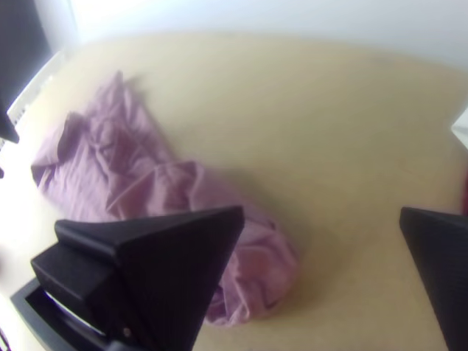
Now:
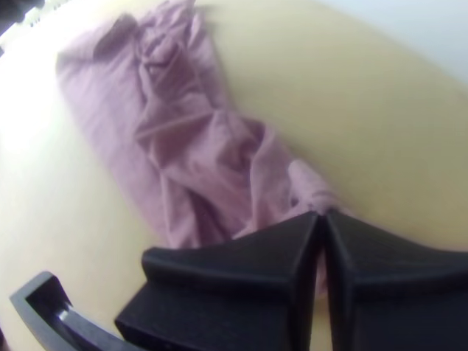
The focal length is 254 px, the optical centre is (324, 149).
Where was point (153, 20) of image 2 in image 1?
[94, 109]
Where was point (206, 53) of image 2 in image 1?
[143, 120]
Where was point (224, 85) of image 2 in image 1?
[163, 142]
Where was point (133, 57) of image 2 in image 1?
[88, 147]
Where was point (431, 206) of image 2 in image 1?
[366, 174]
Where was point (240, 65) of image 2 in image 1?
[171, 119]
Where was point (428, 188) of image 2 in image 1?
[359, 159]
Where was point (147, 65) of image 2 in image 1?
[100, 150]
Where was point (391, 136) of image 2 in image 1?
[312, 127]
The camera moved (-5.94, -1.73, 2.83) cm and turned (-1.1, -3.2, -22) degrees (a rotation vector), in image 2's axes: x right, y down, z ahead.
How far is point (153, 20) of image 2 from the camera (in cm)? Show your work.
In image 1: (94, 109)
Lens distortion: too large to triangulate
Depth by eye ~ 26.8 cm
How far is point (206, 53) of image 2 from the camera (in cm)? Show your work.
In image 1: (143, 120)
Lens distortion: too large to triangulate
Depth by eye ~ 27.1 cm
